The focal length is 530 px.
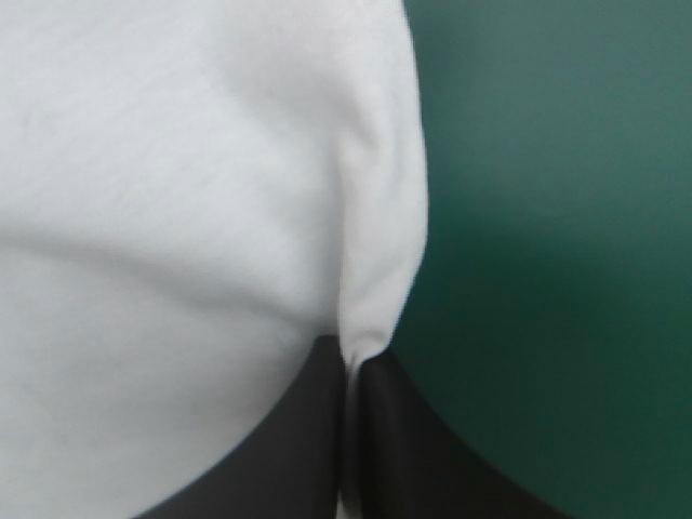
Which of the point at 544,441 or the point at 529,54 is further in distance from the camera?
the point at 544,441

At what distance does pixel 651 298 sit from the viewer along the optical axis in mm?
111

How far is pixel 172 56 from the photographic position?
0.344 ft

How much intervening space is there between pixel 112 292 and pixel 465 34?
3.56 inches

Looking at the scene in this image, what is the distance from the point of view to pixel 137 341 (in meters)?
0.123

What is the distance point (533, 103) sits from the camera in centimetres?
9.7

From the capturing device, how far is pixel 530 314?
0.375 feet

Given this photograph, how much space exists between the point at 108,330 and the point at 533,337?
94mm

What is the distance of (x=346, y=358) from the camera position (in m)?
0.107

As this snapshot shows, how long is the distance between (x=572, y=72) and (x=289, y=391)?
0.245 ft

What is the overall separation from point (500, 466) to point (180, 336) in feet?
0.266

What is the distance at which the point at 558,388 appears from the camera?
0.393 ft

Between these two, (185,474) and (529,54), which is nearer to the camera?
(529,54)

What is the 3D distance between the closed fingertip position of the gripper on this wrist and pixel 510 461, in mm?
44

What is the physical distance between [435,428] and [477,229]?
43mm

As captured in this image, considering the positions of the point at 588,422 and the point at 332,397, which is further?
the point at 588,422

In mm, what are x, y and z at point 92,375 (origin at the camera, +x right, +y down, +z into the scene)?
(-59, 33, 126)

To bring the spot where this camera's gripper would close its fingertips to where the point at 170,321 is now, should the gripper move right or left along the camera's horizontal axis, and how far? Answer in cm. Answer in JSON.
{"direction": "left", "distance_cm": 4.1}

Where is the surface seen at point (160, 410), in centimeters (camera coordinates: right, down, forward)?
(-4.4, 4.2, 12.8)

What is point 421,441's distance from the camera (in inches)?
3.06

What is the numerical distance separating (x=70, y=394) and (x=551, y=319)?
0.111 metres

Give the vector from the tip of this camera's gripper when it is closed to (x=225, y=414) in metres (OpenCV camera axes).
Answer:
(-0.030, 0.011, 0.005)

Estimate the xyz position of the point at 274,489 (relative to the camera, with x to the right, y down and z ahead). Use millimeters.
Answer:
(-8, 30, 64)

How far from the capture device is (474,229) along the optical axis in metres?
0.109

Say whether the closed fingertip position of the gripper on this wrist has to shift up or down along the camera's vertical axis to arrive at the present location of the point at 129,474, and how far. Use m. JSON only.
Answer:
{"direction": "down", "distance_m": 0.027}
